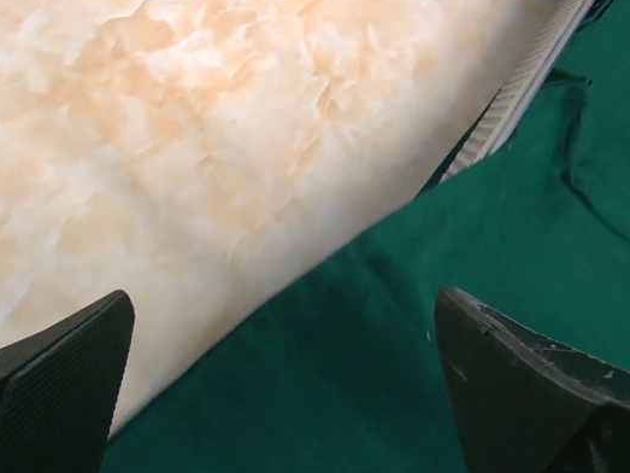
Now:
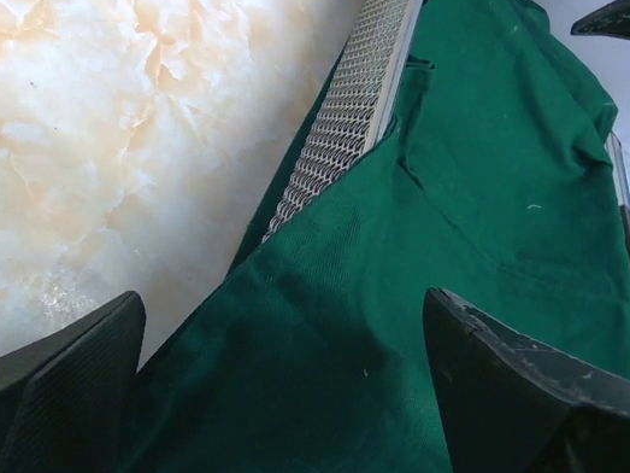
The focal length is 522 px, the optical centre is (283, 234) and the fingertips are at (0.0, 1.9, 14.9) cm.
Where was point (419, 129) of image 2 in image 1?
[589, 142]
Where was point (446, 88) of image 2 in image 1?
out of view
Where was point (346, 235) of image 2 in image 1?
[432, 234]
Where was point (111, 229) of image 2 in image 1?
[278, 223]
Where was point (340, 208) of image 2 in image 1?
[429, 211]
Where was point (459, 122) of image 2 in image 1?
out of view
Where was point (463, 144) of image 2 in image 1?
out of view
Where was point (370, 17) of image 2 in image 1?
[547, 34]
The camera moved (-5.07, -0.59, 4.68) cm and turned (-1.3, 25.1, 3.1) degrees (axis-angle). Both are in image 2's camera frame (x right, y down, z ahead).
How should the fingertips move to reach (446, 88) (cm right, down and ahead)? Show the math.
Match in image 1: out of view, so can't triangulate
Depth ≈ 35.0 cm
Right of the camera = (x - centre x) * depth / focal length = (446 - 283) * 35.0 / 522 = 10.9 cm
Down from the camera = (y - centre y) * depth / focal length = (88 - 234) * 35.0 / 522 = -9.8 cm
Offset = (right, down, depth) - fingertips = (10.9, -9.8, 35.0) - (0.0, 1.9, 14.9) = (10.9, -11.7, 20.1) cm
Between the fingers? no
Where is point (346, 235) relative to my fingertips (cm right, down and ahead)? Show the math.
Match in image 1: (432, 234)
Lens distortion: small
Corrected for the turn = (432, 234) rotated by (1.3, -25.1, -3.1) degrees = (198, 220)
Disparity in x = 198 - 346 = -148 px
Pixels from centre = 198 - 283 = -85 px
Depth = (focal length * move right - pixels from centre * move ahead) / disparity = (522 * (-5.07) - (-85) * 4.68) / (-148) = (-2646.54 - (-397.8)) / (-148) = -2248.74 / (-148) = 15.2 cm
Right of the camera = (x - centre x) * depth / focal length = (346 - 283) * 15.2 / 522 = 1.8 cm
Down from the camera = (y - centre y) * depth / focal length = (235 - 234) * 15.2 / 522 = 0.0 cm
Offset = (right, down, depth) - fingertips = (1.8, 0.0, 15.2) - (0.0, 1.9, 14.9) = (1.8, -1.9, 0.3) cm
Between the fingers? no
